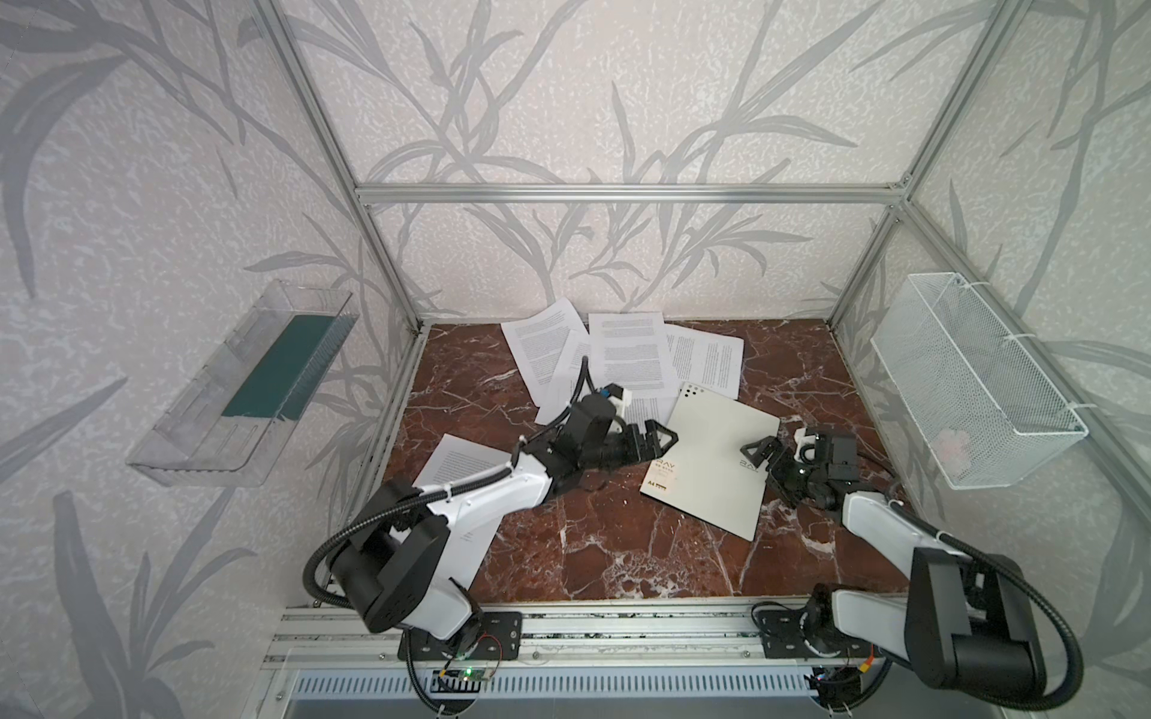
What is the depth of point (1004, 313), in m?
0.738
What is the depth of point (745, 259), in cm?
113.8
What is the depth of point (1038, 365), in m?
0.661
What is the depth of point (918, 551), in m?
0.456
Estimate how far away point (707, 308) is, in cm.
125.9
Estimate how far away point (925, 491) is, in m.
0.949
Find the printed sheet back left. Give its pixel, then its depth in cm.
(540, 335), 121.5 cm
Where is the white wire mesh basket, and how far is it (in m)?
(976, 417), 0.789 m
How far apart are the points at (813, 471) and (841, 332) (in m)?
0.652
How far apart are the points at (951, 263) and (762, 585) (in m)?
0.696
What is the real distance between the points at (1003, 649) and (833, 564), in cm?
43.5
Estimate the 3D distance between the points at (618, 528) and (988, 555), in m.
0.579
